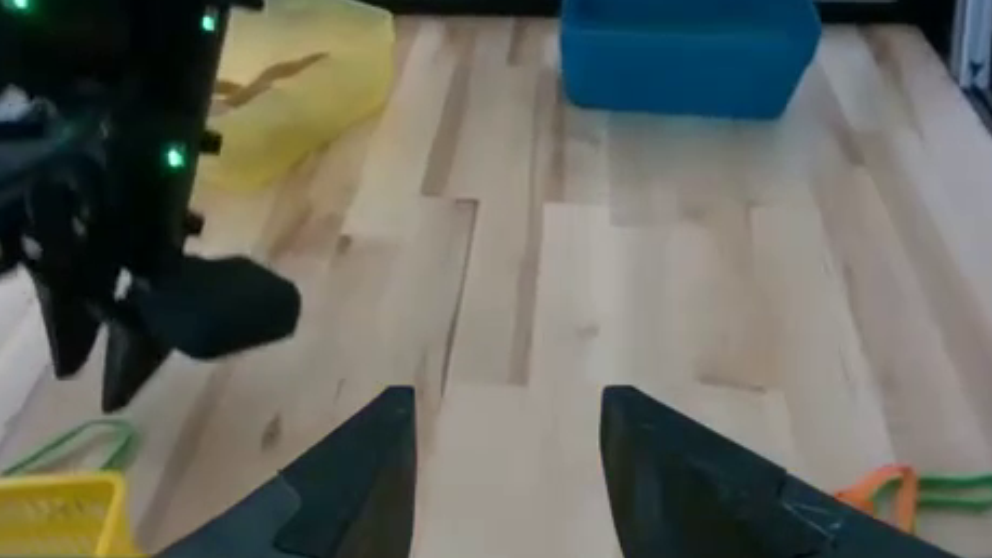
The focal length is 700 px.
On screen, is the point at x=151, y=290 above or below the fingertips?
above
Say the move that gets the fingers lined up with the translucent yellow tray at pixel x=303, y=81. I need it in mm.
114 mm left, 27 mm up
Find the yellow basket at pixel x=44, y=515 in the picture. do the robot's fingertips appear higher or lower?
higher
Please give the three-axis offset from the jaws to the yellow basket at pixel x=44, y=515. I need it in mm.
178 mm left, 131 mm down, 143 mm forward
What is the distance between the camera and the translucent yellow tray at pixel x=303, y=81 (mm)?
499 mm
